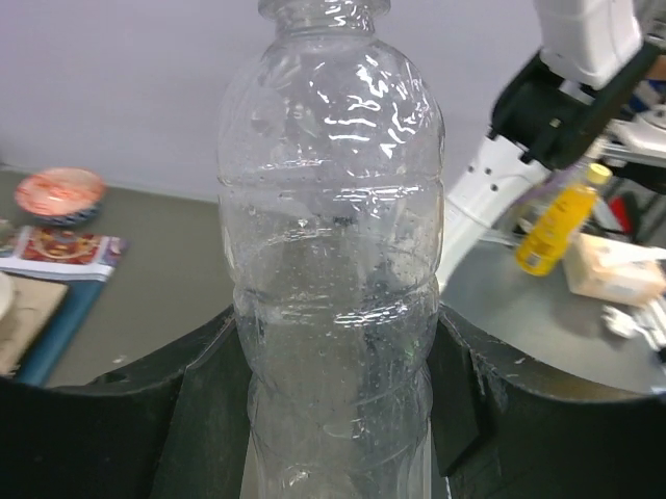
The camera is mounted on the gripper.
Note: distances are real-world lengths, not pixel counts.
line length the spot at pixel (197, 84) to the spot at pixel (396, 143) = 0.656 meters.
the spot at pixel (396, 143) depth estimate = 0.097 meters.
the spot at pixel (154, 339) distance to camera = 0.549 meters.
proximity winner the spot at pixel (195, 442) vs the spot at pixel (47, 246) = The spot at pixel (195, 442).
